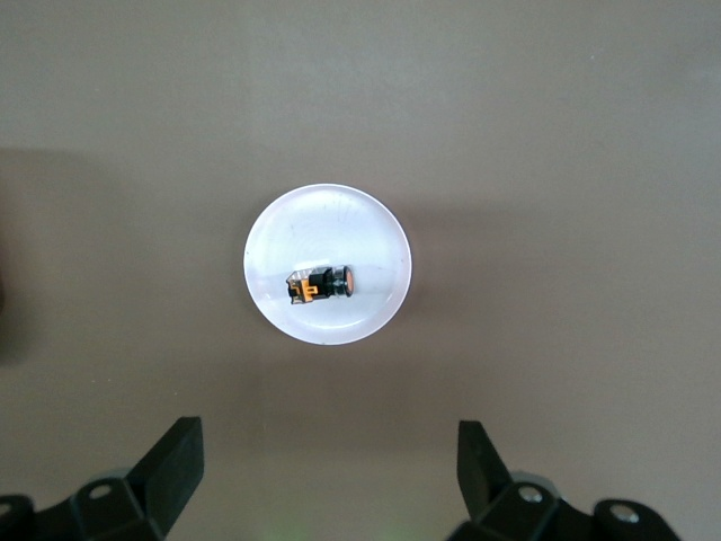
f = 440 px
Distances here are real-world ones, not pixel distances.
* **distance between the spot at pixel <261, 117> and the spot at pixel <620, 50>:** 370 millimeters
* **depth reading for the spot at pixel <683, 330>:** 520 millimeters
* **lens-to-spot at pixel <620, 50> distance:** 434 millimeters
